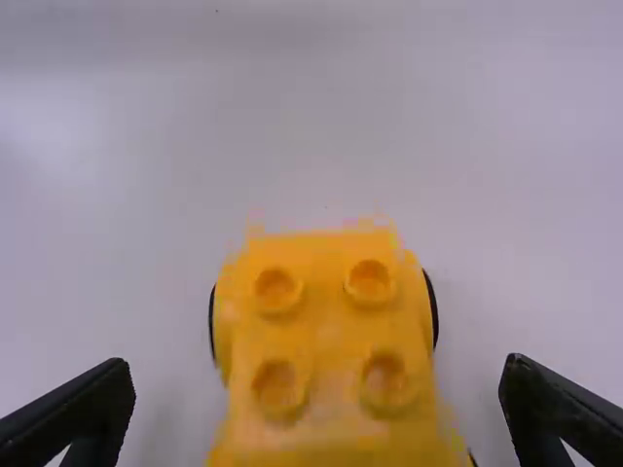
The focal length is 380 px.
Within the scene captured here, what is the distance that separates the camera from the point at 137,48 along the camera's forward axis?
0.249m

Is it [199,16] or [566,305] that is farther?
[199,16]

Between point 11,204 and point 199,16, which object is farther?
point 199,16

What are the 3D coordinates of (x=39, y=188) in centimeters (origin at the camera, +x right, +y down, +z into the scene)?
(-12.6, -2.3, 17.5)

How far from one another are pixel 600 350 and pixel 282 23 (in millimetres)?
254

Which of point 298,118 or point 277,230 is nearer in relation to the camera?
point 277,230

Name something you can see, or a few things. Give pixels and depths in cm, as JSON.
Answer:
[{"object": "studded car", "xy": [325, 341], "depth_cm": 7.0}]

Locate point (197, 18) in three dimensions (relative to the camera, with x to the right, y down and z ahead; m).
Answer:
(-0.082, -0.156, 0.270)

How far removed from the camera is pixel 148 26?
26.7cm

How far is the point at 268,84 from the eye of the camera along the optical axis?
21.6 centimetres

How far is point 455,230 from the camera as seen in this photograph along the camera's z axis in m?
0.149

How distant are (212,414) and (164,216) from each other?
85 millimetres

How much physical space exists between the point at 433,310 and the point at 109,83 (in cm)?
22.2

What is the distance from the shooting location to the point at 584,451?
0.217 feet

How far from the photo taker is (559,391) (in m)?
0.072

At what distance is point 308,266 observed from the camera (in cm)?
7.8

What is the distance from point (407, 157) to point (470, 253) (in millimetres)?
56

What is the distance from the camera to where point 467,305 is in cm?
12.9
